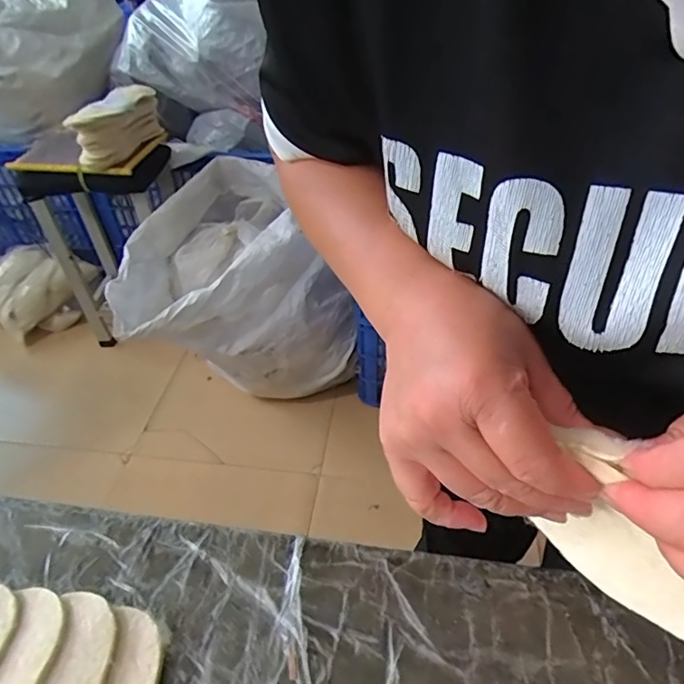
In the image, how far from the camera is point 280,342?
1.222 metres

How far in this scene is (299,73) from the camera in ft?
0.871

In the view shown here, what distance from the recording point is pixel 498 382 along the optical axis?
204 mm

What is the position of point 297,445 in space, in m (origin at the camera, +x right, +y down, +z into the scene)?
(-0.117, 0.270, 1.342)

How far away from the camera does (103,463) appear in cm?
128.3

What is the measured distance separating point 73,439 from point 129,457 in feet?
1.875

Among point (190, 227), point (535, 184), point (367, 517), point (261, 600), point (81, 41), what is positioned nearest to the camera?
point (535, 184)

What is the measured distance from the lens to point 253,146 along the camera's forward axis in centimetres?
146.6

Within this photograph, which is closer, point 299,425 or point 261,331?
point 261,331

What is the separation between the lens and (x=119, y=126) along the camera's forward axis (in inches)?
47.88

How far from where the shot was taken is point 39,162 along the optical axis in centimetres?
121.9

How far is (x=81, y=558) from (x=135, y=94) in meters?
1.251

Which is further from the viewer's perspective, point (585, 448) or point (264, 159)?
point (264, 159)

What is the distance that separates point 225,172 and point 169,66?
346 mm

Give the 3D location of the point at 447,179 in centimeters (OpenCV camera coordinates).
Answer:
(4.8, -7.4, 23.4)

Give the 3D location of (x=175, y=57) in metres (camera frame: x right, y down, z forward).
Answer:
(-0.460, -0.788, 1.425)

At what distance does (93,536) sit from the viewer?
34.2 cm

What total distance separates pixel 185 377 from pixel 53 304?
529 millimetres

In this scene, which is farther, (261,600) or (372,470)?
(372,470)

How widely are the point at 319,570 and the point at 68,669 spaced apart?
14.4cm

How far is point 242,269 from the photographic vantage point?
1136 mm

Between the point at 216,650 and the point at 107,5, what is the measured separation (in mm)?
2095

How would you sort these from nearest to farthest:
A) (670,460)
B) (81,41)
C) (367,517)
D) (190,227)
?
(670,460) < (367,517) < (190,227) < (81,41)
